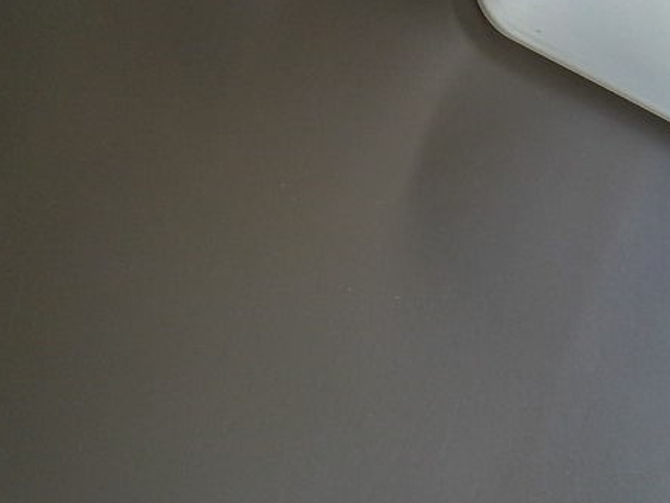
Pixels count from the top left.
- Where along the depth axis is pixel 120,94, counting from the camera in m? Roughly is fine. Number only.
= 0.32
- distance camera pixel 479,280
In m, please. Roughly is fine. Number only.
= 0.37
- Please compute the straight-line distance between pixel 479,280 and pixel 120,94. In m, please. Roughly is fine. Number only.
= 0.20
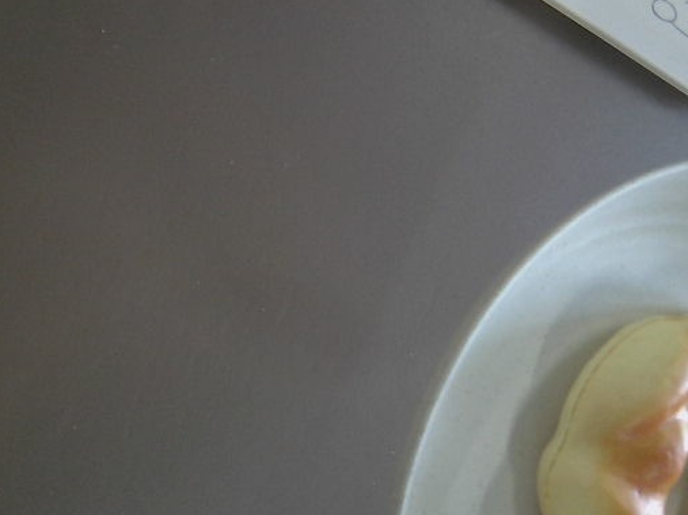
- Where along the depth axis is pixel 656,435, counting from the camera in m? Roughly is fine. Number only.
= 0.19
- distance camera pixel 486,0
In m, please. Roughly is fine. Number only.
= 0.34
- Please compute the straight-line distance between pixel 498,168 and pixel 486,0. In m, please. Roughly is fine. Number only.
= 0.09
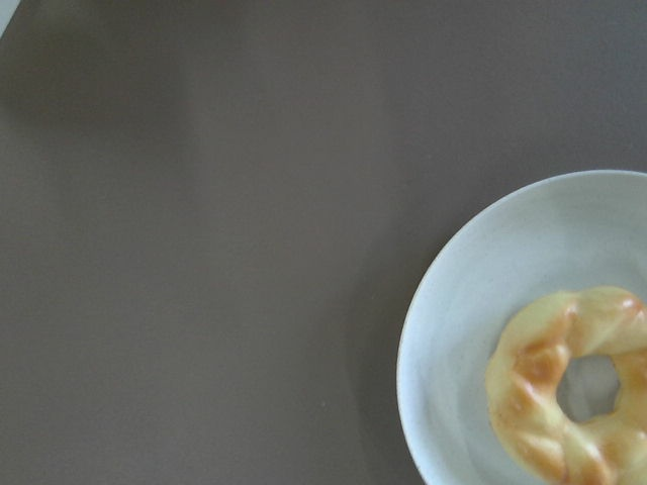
- Where along the depth axis is pixel 498,270, counting from the camera in m? Roughly is fine. Number only.
= 0.26
- distance camera pixel 612,120
In m, please. Roughly is fine. Number only.
= 0.26
- Please compute the straight-line distance between pixel 498,270 and pixel 486,178. In m, please. Roughly is fine. Number only.
= 0.05
